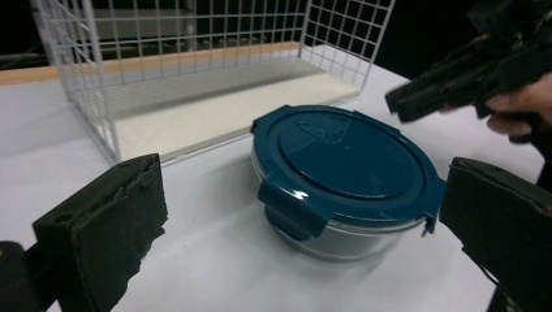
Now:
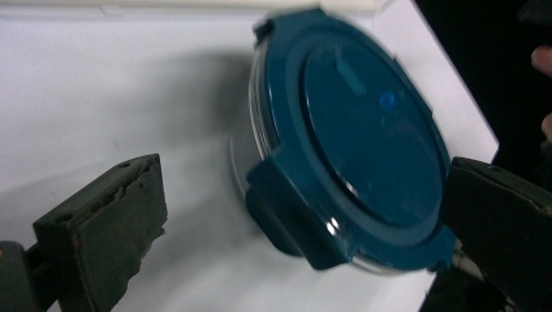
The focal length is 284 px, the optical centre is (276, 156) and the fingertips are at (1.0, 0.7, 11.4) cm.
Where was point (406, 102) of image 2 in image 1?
[368, 130]
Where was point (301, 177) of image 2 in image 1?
[286, 183]
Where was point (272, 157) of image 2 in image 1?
[265, 179]
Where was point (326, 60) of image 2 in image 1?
[295, 127]
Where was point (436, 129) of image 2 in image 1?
[407, 139]
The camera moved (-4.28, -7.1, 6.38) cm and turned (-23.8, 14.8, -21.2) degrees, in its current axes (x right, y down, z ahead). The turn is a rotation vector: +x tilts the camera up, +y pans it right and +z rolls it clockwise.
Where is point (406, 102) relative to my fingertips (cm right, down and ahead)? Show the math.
Match in image 1: (368, 130)
Lens distortion: small
With the camera's turn undone = (368, 130) rotated by (23.8, -14.8, 21.2) degrees = (324, 32)
Shift in x = 324 - 406 = -82 px
Pixels from centre = 324 - 276 = 48 px
Depth = (focal length · move right - pixels from centre · move ahead) / shift = (284 · (-4.28) - 48 · 6.38) / (-82) = (-1215.52 - 306.24) / (-82) = -1521.76 / (-82) = 18.6 cm
Right of the camera = (x - centre x) · depth / focal length = (406 - 276) · 18.6 / 284 = 8.5 cm
Down from the camera = (y - centre y) · depth / focal length = (102 - 156) · 18.6 / 284 = -3.5 cm
Offset = (right, down, depth) - fingertips = (8.5, -3.5, 18.6) - (1.0, 0.7, 11.4) = (7.5, -4.2, 7.2) cm
Between the fingers? no
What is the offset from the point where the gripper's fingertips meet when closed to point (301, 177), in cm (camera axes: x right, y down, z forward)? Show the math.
Match in image 1: (286, 183)
Lens distortion: small
With the camera's turn undone = (286, 183) rotated by (23.8, -14.8, 21.2) degrees = (223, 50)
Shift in y = 50 - 177 = -127 px
Pixels from centre = 50 - 156 = -106 px
Depth = (focal length · move down - pixels from centre · move ahead) / shift = (284 · (-7.1) - (-106) · 6.38) / (-127) = (-2016.4 - (-676.28)) / (-127) = -1340.12 / (-127) = 10.6 cm
Right of the camera = (x - centre x) · depth / focal length = (301 - 276) · 10.6 / 284 = 0.9 cm
Down from the camera = (y - centre y) · depth / focal length = (177 - 156) · 10.6 / 284 = 0.8 cm
Offset = (right, down, depth) - fingertips = (0.9, 0.8, 10.6) - (1.0, 0.7, 11.4) = (-0.1, 0.1, -0.8) cm
Between the fingers? yes
